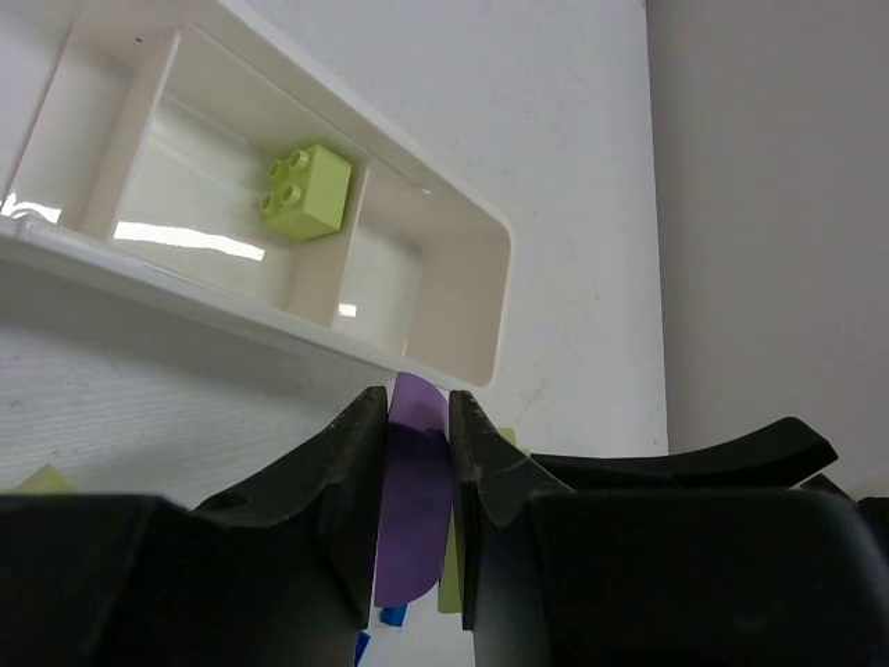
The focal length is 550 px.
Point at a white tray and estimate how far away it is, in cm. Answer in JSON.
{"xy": [174, 100], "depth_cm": 20.9}
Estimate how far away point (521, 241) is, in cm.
41.2
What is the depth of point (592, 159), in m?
0.51
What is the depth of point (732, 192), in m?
0.62
